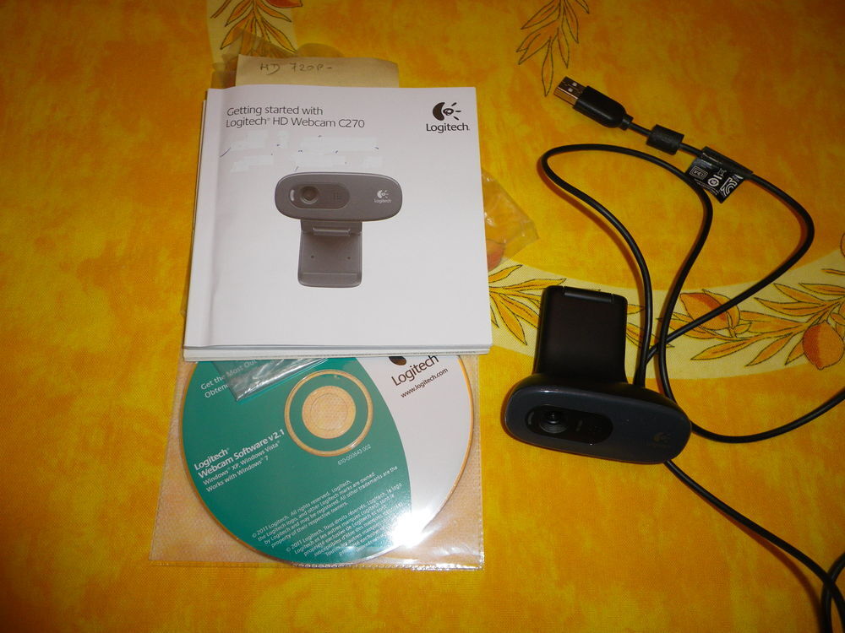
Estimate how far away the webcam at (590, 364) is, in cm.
27.8
